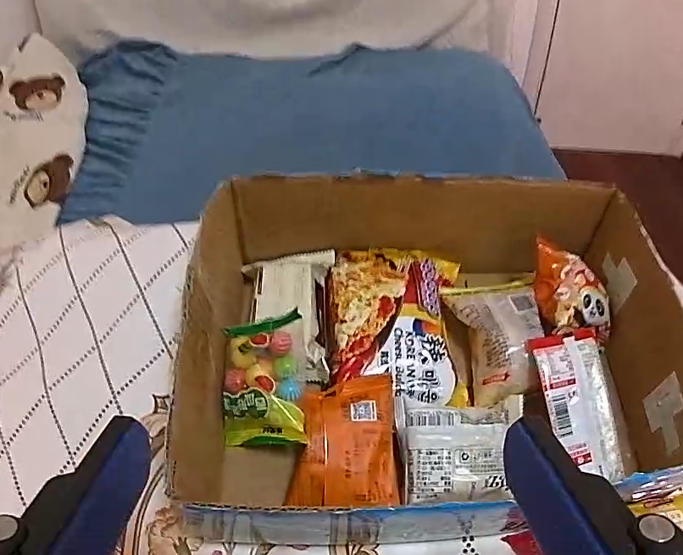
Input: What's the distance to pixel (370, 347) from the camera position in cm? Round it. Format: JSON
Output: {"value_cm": 33}
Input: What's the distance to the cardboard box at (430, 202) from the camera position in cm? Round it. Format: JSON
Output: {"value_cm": 36}
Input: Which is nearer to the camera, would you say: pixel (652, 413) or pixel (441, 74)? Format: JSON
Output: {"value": "pixel (652, 413)"}
